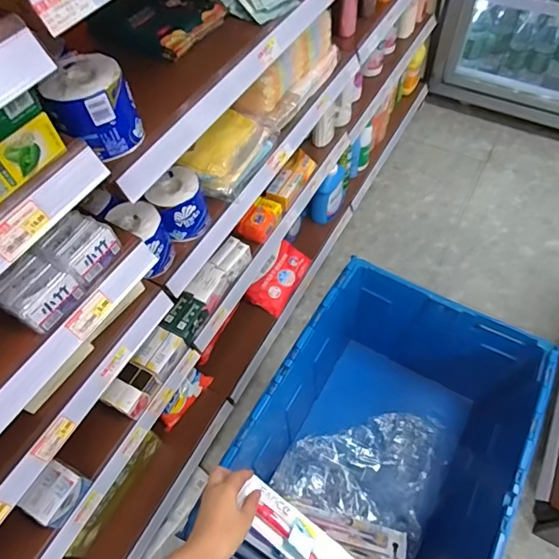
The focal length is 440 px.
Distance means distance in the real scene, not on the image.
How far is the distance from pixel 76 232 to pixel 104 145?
133mm

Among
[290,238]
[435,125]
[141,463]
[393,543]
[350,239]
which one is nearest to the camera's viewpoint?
[393,543]

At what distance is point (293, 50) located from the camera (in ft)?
3.343

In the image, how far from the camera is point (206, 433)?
51.33 inches

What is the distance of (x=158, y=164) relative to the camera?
67.7cm

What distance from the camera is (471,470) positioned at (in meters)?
0.838

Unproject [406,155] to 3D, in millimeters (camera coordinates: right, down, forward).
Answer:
(579, -568, 2022)

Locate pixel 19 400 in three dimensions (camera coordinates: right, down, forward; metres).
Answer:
(-0.344, 0.160, 0.587)

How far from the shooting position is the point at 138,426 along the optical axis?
98.6 cm

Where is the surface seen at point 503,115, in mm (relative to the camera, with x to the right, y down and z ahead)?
(1094, -797, 2161)

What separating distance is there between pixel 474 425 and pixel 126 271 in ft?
2.595

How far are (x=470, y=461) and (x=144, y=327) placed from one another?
0.672 metres

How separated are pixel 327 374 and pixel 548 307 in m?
1.127

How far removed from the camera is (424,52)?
1925 mm

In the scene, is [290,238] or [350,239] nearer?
[290,238]

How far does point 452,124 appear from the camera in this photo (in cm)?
213.1

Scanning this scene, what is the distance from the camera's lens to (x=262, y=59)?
816mm

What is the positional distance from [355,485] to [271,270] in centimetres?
77.0

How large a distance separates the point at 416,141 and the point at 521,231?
623 millimetres

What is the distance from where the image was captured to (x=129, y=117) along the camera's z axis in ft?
2.097

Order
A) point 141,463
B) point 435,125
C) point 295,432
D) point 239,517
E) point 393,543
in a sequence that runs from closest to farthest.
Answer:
point 239,517, point 393,543, point 295,432, point 141,463, point 435,125

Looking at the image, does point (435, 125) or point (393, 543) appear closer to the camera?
point (393, 543)

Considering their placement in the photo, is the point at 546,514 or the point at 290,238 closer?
the point at 546,514
